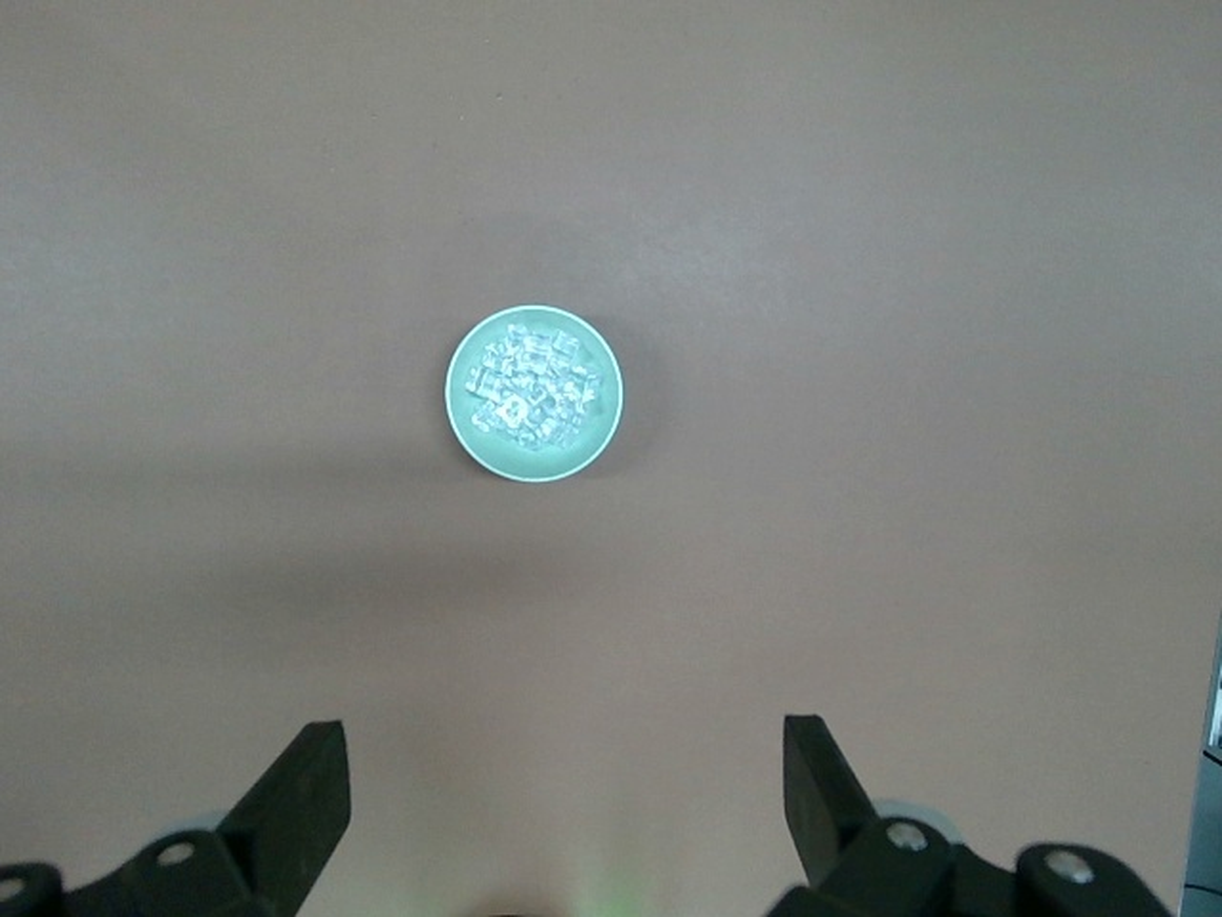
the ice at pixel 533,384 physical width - 3.8 inches
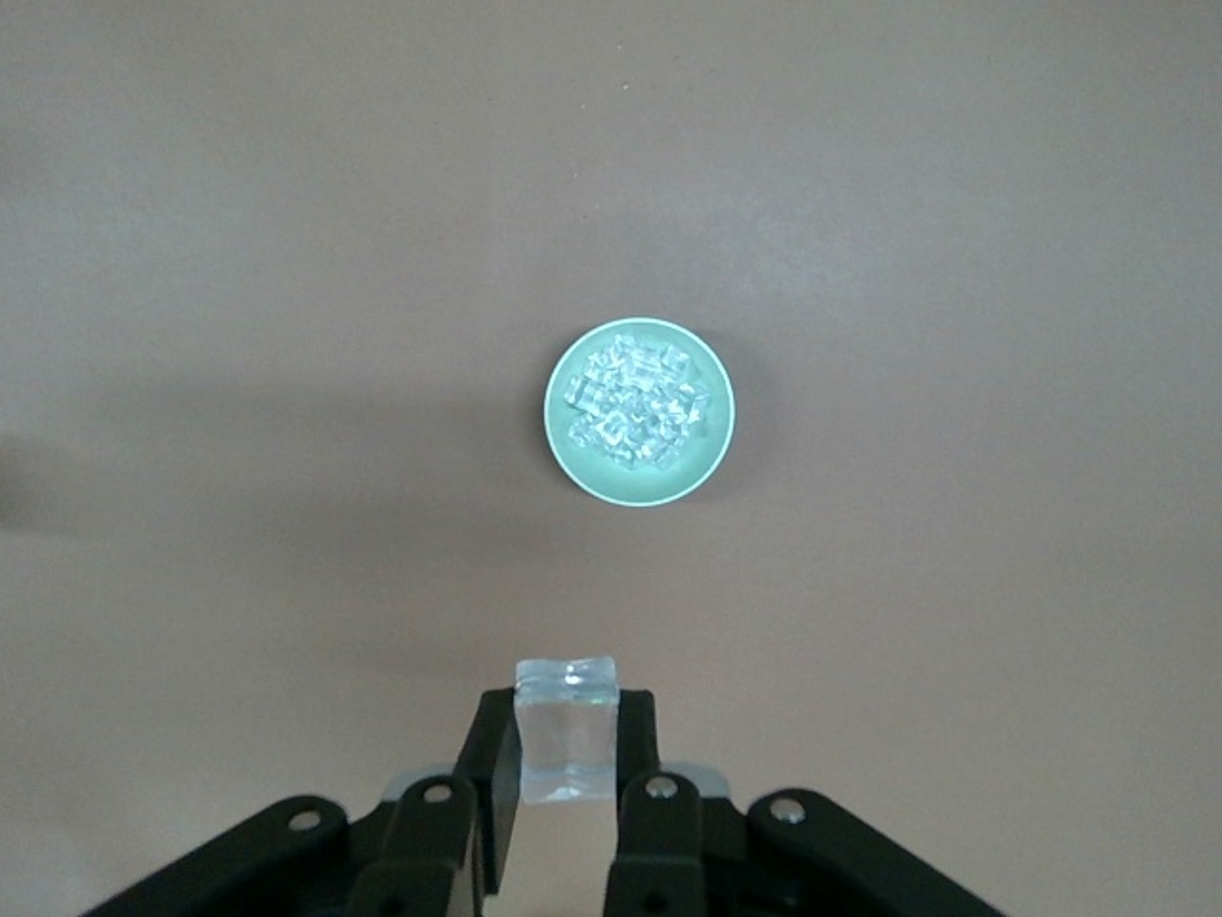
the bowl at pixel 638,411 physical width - 5.4 inches
